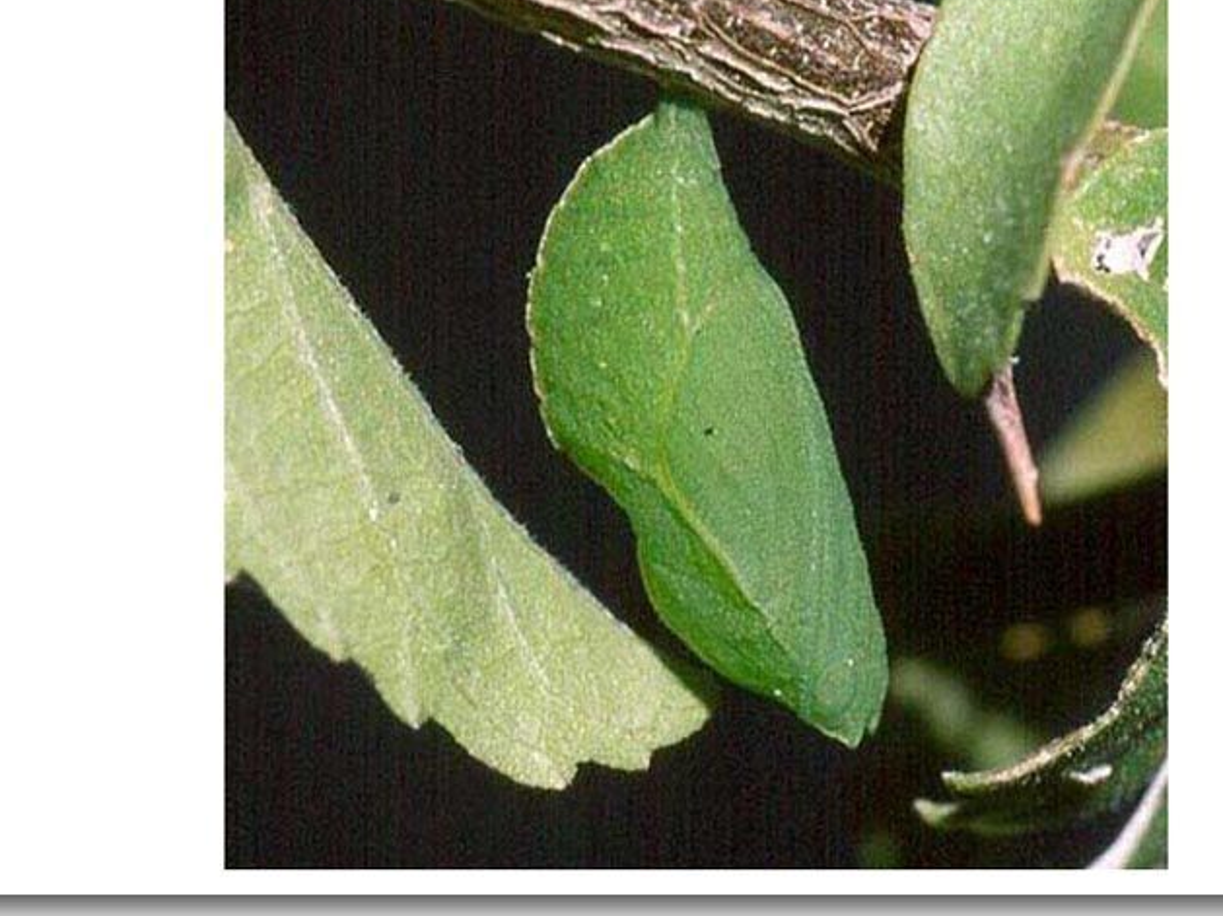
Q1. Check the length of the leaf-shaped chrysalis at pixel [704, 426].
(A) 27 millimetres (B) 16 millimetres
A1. A

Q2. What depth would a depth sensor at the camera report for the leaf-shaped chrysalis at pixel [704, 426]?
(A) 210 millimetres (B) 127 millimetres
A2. B

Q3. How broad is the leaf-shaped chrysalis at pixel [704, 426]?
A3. 10 millimetres

